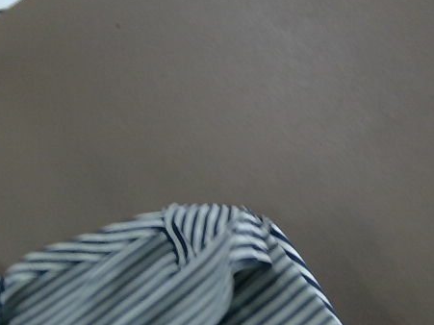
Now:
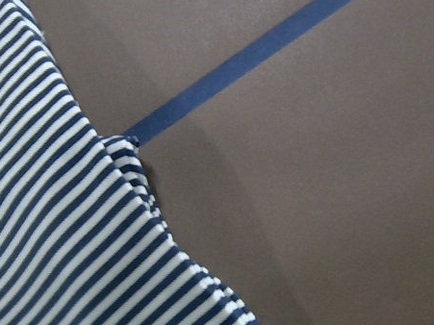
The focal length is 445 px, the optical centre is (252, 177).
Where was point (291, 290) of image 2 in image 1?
out of view
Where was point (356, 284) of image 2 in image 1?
out of view
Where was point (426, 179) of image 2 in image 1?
out of view
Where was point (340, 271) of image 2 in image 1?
out of view
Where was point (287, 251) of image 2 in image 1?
out of view
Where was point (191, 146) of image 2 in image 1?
out of view
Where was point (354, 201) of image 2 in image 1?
out of view
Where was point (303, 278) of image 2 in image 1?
out of view
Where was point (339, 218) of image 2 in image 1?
out of view
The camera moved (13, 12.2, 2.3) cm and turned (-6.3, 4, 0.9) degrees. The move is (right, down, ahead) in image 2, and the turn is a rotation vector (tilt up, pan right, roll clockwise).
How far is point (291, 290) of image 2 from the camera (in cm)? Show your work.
Match in image 1: out of view, so can't triangulate
Depth ~ 17.0 cm
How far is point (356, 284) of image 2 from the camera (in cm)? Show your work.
Match in image 1: out of view, so can't triangulate
Depth ~ 16.6 cm
